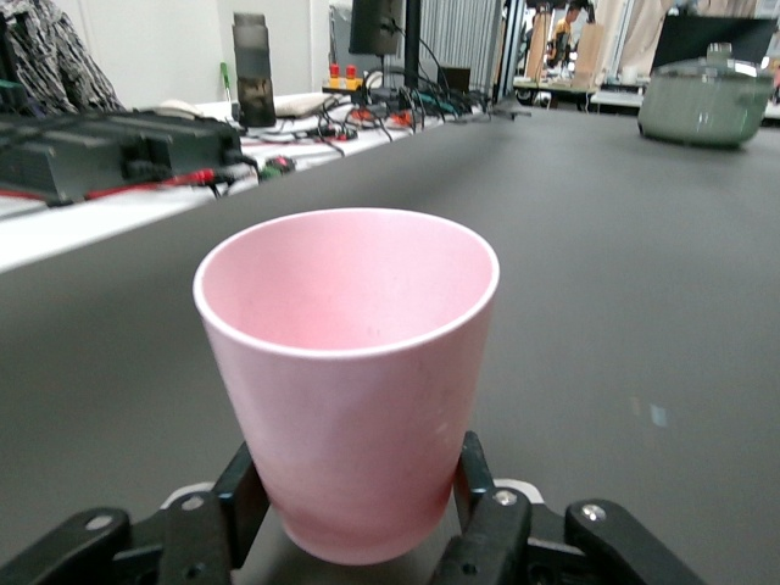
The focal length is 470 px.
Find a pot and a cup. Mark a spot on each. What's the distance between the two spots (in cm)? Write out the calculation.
Pot: pixel (705, 102), depth ≈ 97.0 cm
Cup: pixel (345, 316), depth ≈ 14.8 cm
Offset across the image ≈ 77.7 cm
Depth offset = 97.0 − 14.8 = 82.2 cm
Straight-line distance = √(offset across the image² + depth offset²) = √(77.7² + 82.2²) = 113.1 cm
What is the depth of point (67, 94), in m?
1.351
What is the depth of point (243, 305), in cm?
12.4
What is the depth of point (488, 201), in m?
0.553
